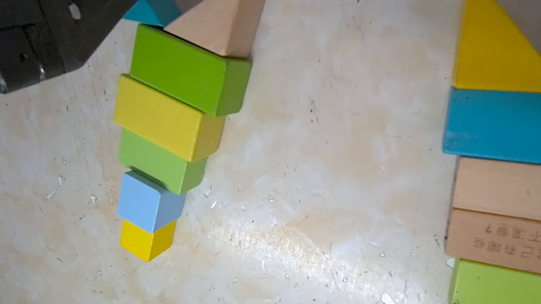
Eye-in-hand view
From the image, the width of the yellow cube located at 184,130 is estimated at 3 cm.
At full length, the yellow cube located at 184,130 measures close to 7 cm.
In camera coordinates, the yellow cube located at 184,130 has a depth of 21 cm.
